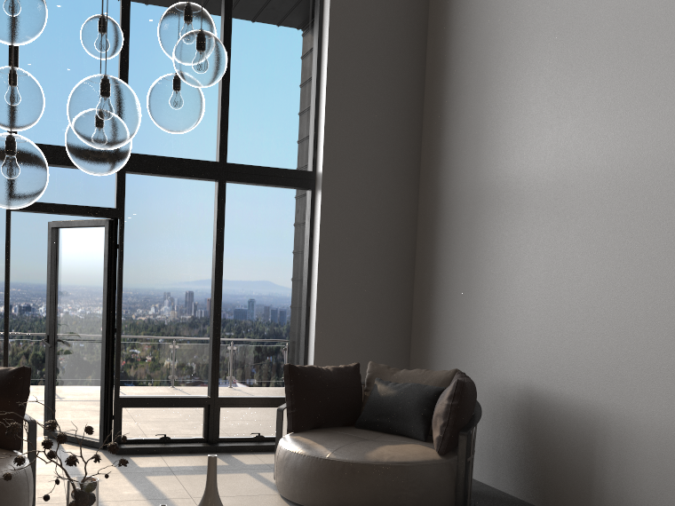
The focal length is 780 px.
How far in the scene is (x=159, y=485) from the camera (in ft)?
17.4

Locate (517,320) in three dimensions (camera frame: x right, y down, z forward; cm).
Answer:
(131, 49, 571)

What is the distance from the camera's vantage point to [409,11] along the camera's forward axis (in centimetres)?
738

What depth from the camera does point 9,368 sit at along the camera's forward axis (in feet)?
14.8

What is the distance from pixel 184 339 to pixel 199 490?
1.82 metres

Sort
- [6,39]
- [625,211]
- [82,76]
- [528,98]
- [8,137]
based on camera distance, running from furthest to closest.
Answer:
1. [82,76]
2. [528,98]
3. [625,211]
4. [6,39]
5. [8,137]

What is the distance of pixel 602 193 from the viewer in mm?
4998

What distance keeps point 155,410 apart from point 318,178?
2.51 meters

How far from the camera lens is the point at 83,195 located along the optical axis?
21.3 ft

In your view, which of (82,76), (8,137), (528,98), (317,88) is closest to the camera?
(8,137)

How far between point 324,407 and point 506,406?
4.44ft

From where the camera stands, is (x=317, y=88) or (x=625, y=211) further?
(x=317, y=88)

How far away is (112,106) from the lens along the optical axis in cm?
253

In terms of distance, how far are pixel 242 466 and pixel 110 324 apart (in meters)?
1.68

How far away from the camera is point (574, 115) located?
17.5 feet

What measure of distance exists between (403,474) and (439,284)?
243 centimetres

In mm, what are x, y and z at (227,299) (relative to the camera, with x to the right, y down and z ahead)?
(-979, 415, 6911)

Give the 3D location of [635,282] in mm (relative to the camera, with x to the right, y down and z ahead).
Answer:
(1740, 182, 4651)

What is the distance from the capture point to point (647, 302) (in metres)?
4.54

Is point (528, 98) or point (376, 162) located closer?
point (528, 98)

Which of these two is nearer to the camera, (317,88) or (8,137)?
(8,137)

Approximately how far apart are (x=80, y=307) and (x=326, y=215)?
2.32m

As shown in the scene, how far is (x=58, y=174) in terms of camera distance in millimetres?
6446
